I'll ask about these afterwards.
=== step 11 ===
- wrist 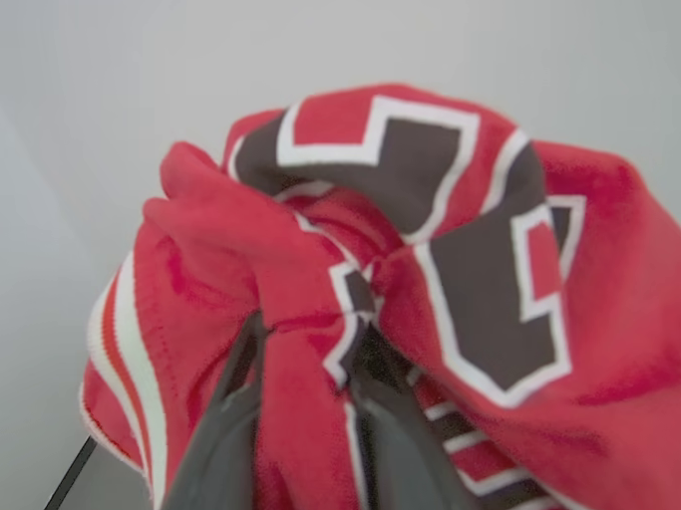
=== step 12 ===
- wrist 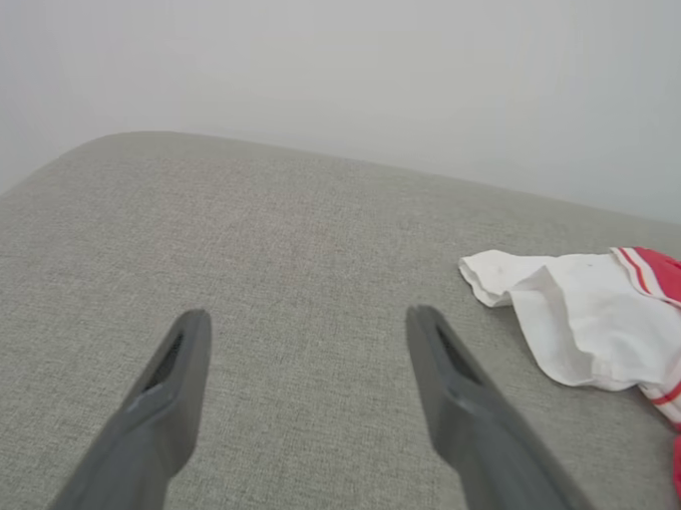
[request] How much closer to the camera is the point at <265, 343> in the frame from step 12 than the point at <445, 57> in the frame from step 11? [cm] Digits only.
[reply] 11.3
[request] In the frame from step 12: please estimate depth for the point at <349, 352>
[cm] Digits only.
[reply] 25.6
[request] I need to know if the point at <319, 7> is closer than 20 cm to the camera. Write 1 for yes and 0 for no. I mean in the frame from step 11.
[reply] 0
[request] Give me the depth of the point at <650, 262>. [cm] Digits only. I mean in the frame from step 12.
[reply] 32.8
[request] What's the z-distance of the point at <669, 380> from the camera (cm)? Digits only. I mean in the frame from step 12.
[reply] 23.7
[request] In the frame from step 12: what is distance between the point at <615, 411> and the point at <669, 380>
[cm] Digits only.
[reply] 2.8
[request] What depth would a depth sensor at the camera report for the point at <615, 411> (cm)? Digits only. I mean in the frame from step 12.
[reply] 24.4
